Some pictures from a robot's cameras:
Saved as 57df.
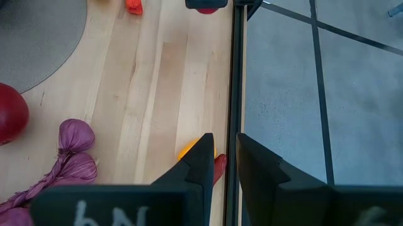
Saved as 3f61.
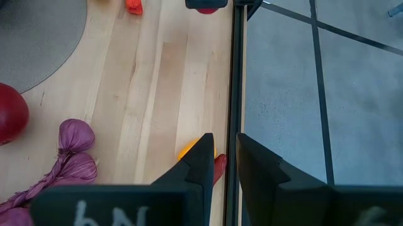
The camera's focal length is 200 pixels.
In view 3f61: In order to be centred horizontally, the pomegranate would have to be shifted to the right.
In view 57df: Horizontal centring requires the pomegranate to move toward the right.
